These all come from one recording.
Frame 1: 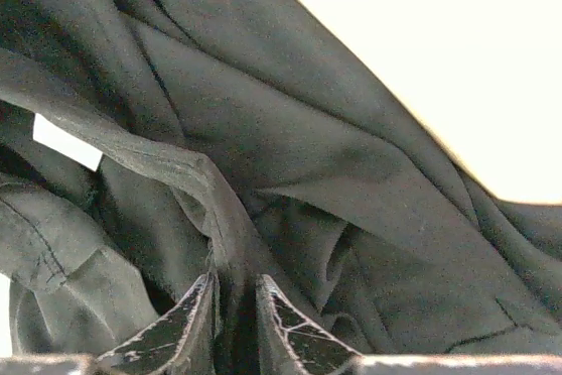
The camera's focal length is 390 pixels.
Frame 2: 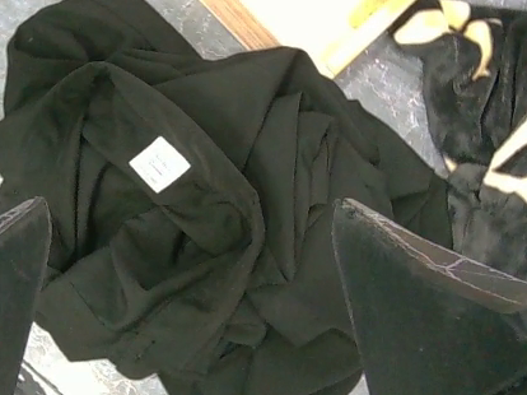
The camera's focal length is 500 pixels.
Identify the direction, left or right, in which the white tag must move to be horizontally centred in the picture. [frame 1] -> right
